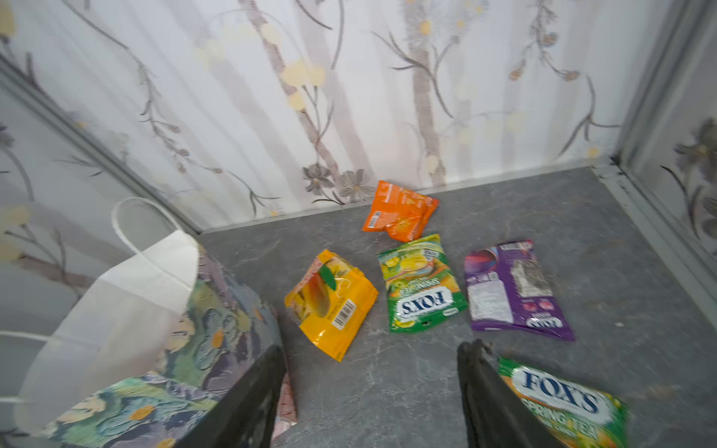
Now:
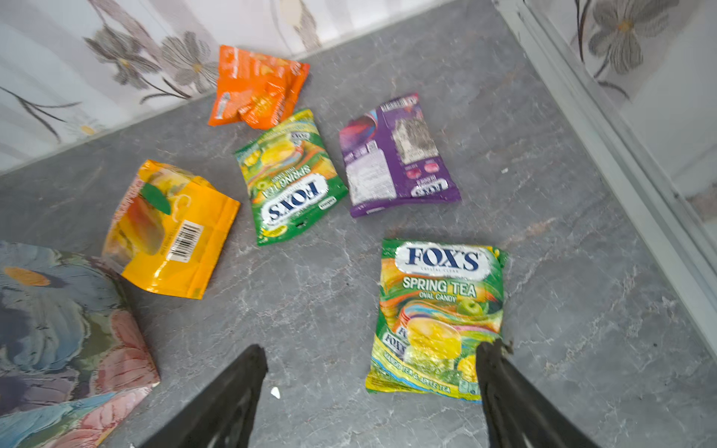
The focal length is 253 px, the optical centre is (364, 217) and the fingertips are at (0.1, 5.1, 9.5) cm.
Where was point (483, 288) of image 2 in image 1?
[605, 434]
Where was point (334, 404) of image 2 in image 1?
out of view
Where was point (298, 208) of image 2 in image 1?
[426, 309]
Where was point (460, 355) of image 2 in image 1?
out of view
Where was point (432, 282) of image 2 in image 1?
[551, 411]
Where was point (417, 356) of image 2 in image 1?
out of view
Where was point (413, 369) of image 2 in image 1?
out of view
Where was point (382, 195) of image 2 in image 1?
[500, 318]
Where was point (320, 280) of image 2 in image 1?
[437, 377]
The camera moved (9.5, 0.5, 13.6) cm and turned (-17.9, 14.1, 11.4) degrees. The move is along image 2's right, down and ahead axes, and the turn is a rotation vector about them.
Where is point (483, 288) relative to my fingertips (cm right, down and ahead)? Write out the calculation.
In image 1: (605, 434)
Lens distortion: small
Without the rotation = (605, 434) rotated by (17.9, -14.1, -11.4) degrees = (503, 272)
Parallax in x = 503 - 483 = 20 px
Pixels from centre = 503 - 364 = 139 px
Depth = (focal length * move right - pixels from centre * move ahead) / parallax = (253 * 9.5 - 139 * 13.6) / 20 = (2403.5 - 1890.4) / 20 = 513.1 / 20 = 25.7 cm
Right of the camera ≈ 12.2 cm
Down from the camera ≈ 6.8 cm
Offset = (right, down, depth) - fingertips = (12.2, 6.8, 25.7) - (0.1, 5.1, 9.5) = (12.1, 1.7, 16.2) cm
Between the fingers? no
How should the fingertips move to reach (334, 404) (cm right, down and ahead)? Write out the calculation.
In image 1: out of view, so can't triangulate
Depth ≈ 27.3 cm
Right of the camera ≈ -3.2 cm
Down from the camera ≈ 18.9 cm
Offset = (right, down, depth) - fingertips = (-3.2, 18.9, 27.3) - (0.1, 5.1, 9.5) = (-3.3, 13.8, 17.8) cm
Between the fingers? no
